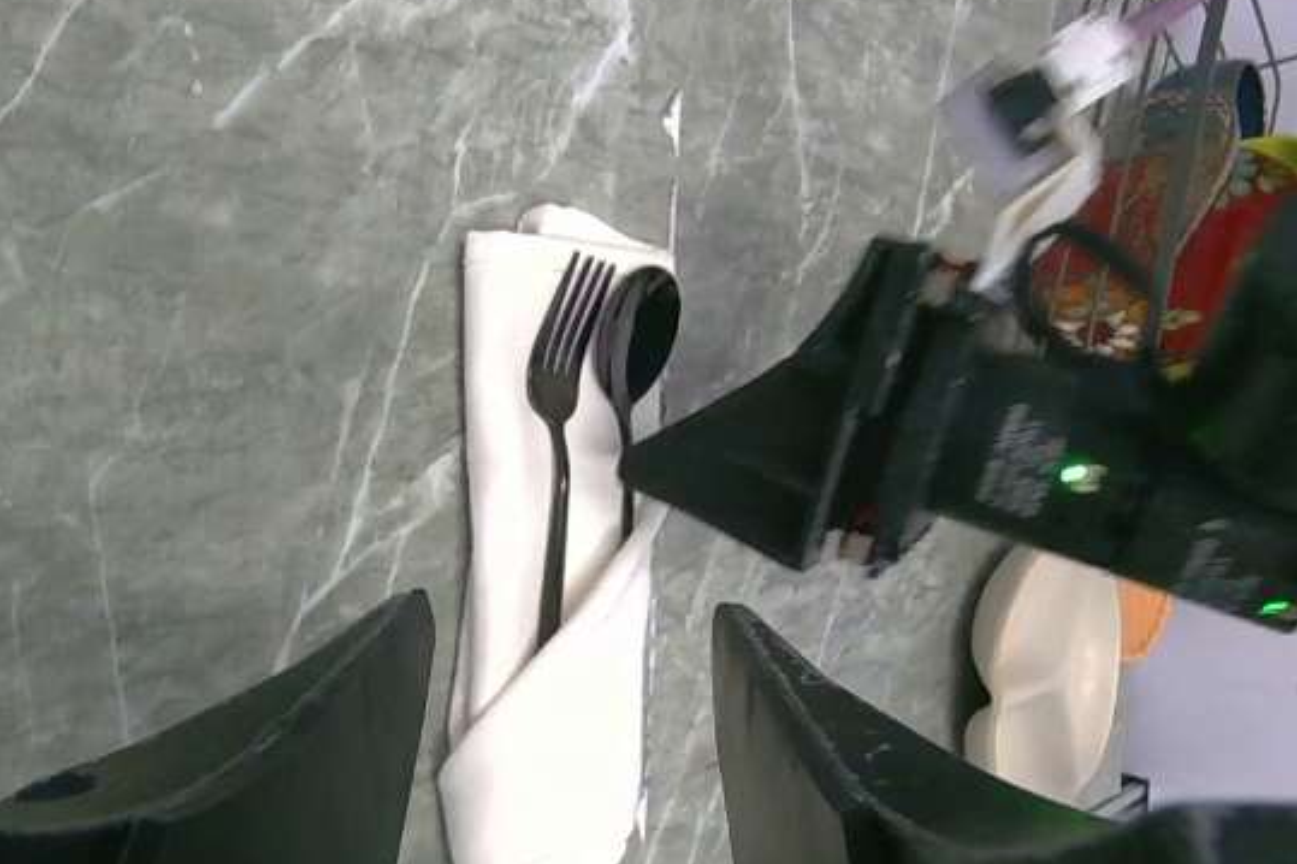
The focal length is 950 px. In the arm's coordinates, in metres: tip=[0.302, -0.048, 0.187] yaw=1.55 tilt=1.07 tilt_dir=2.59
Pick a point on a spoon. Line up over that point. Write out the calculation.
Spoon: at (638, 328)
Going straight down, the gripper lands at: (190, 554)
Offset right in the picture ≈ 0.156 m
Offset up in the picture ≈ 0.083 m
Picture right, in the arm's axes = (cos(yaw), sin(yaw)) = (cos(1.55), sin(1.55)) = (0.021, 1.000)
Picture up, in the arm's axes = (-sin(yaw), cos(yaw)) = (-1.000, 0.021)
Move = offset right · picture right + offset up · picture up = 0.156 · (0.021, 1.000) + 0.083 · (-1.000, 0.021) = (-0.080, 0.158) m
Goal = tip + move = (0.302, -0.048) + (-0.080, 0.158) = (0.222, 0.110) m
Distance to move = √((-0.080)² + 0.158²) = 0.177 m
Lined up already (within 0.02 m)? 0.177 ≥ 0.02, so no
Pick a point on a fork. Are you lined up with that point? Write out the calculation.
Fork: at (578, 297)
Going straight down, the gripper lands at: (190, 554)
Offset right in the picture ≈ 0.130 m
Offset up in the picture ≈ 0.092 m
Picture right, in the arm's axes = (cos(yaw), sin(yaw)) = (cos(1.55), sin(1.55)) = (0.021, 1.000)
Picture up, in the arm's axes = (-sin(yaw), cos(yaw)) = (-1.000, 0.021)
Move = offset right · picture right + offset up · picture up = 0.130 · (0.021, 1.000) + 0.092 · (-1.000, 0.021) = (-0.089, 0.132) m
Goal = tip + move = (0.302, -0.048) + (-0.089, 0.132) = (0.213, 0.084) m
Distance to move = √((-0.089)² + 0.132²) = 0.159 m
Lined up (within 0.02 m)? 0.159 ≥ 0.02, so no
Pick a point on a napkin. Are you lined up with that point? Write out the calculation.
Napkin: at (542, 790)
Going straight down, the gripper lands at: (190, 554)
Offset right in the picture ≈ 0.117 m
Offset up in the picture ≈ -0.089 m
Picture right, in the arm's axes = (cos(yaw), sin(yaw)) = (cos(1.55), sin(1.55)) = (0.021, 1.000)
Picture up, in the arm's axes = (-sin(yaw), cos(yaw)) = (-1.000, 0.021)
Move = offset right · picture right + offset up · picture up = 0.117 · (0.021, 1.000) + (-0.089) · (-1.000, 0.021) = (0.091, 0.115) m
Goal = tip + move = (0.302, -0.048) + (0.091, 0.115) = (0.393, 0.067) m
Distance to move = √(0.091² + 0.115²) = 0.147 m
Lined up (within 0.02 m)? 0.147 ≥ 0.02, so no
